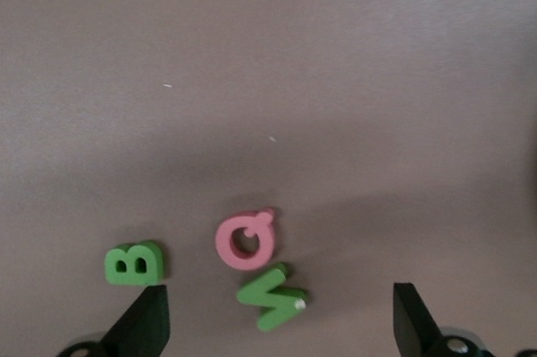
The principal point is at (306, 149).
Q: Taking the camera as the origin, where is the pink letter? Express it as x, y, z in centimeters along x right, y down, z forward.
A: -2.8, 4.0, 21.4
